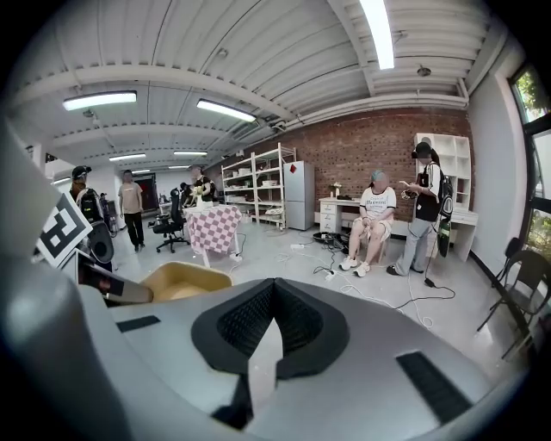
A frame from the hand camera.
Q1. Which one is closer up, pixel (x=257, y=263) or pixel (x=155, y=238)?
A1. Pixel (x=257, y=263) is closer.

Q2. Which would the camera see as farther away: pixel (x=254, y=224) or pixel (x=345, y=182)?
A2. Pixel (x=254, y=224) is the more distant one.

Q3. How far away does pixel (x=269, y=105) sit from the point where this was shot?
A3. Somewhere near 7.0 feet.

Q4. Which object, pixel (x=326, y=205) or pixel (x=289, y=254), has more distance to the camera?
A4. I'd go with pixel (x=326, y=205).

